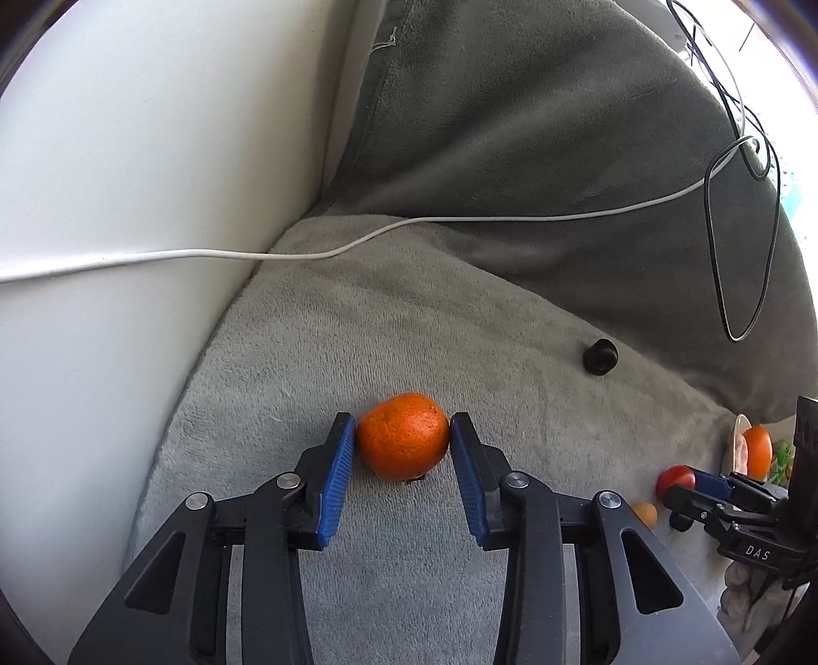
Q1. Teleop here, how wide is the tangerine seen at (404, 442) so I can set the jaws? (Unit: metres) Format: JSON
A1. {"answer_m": 0.037}

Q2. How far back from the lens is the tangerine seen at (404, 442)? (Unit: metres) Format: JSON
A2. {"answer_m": 0.108}

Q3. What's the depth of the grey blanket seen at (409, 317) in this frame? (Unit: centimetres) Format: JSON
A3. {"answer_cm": 16.3}

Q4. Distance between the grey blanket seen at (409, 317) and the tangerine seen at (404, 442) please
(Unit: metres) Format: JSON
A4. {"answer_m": 0.073}

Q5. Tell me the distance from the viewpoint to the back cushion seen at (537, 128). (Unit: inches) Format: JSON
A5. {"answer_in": 5.3}

